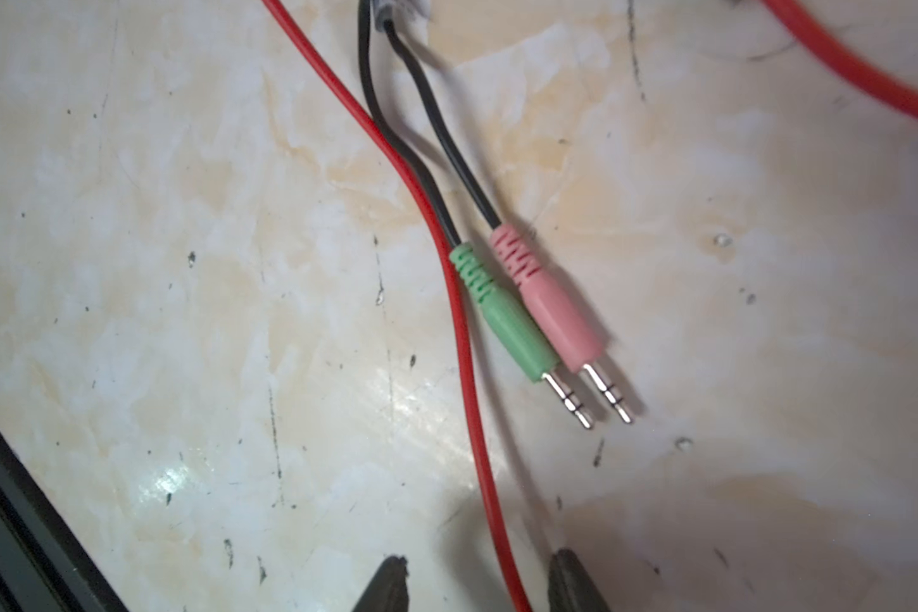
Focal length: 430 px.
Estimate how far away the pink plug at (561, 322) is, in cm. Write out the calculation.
Actual size ~ 4.9 cm
Edge pixels: (495, 229), (632, 420)
Size in the image = sqrt((632 - 495)**2 + (420 - 229)**2) = 235 px
Depth = focal length * actual size / size in the image = 430 * 4.9 / 235 = 9.0 cm
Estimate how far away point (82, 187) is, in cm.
16.5
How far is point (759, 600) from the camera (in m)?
0.083
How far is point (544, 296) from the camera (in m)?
0.094
